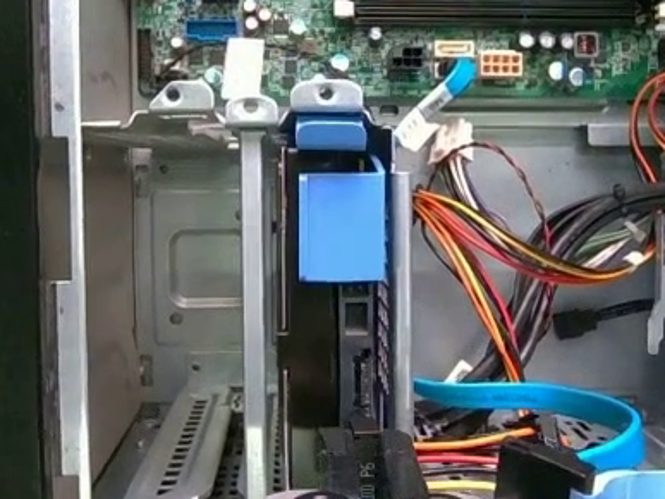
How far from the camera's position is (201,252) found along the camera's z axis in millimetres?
319

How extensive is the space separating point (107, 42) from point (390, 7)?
12.0 cm

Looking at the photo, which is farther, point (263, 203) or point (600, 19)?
point (600, 19)

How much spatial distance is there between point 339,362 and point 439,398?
0.062 metres

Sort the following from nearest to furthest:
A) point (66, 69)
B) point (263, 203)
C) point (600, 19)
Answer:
point (66, 69) → point (263, 203) → point (600, 19)

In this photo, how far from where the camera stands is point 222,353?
324 millimetres

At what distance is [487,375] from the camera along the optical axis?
0.276 meters

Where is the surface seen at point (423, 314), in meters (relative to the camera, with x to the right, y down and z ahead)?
(0.043, 0.030, 0.326)

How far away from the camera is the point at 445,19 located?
11.49 inches

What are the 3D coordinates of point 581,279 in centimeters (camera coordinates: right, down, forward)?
(9.2, 1.1, 25.3)

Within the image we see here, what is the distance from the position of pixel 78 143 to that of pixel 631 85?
0.830 feet

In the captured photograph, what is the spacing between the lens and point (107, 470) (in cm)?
23.9

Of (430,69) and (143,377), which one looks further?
(143,377)

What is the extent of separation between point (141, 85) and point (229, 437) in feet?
0.504

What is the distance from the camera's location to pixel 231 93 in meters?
0.234

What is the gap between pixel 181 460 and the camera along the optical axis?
0.243m

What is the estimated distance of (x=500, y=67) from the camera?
291 mm
